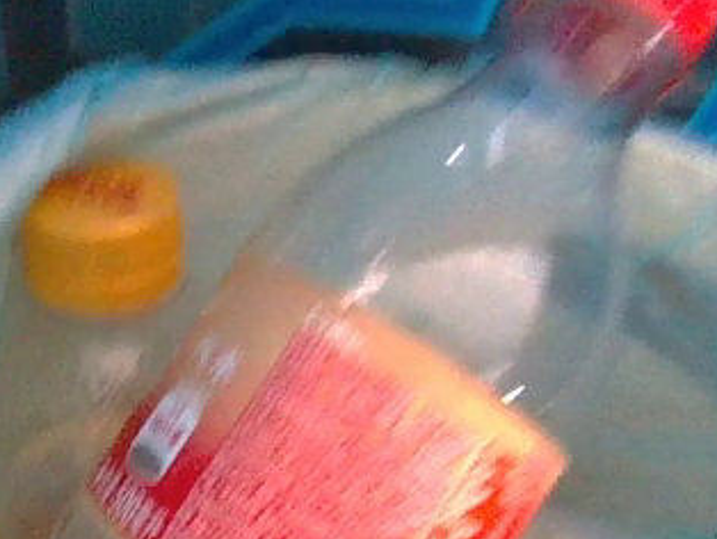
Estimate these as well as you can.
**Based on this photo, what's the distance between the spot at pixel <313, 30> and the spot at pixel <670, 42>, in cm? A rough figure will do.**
15 cm

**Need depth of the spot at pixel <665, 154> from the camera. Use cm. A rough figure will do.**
Its depth is about 20 cm.

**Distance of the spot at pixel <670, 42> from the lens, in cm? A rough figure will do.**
That's 15 cm.

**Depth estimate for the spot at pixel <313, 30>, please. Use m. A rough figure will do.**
It's about 0.28 m away.

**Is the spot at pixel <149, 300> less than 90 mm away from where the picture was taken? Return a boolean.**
false

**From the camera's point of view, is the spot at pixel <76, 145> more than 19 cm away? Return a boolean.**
false

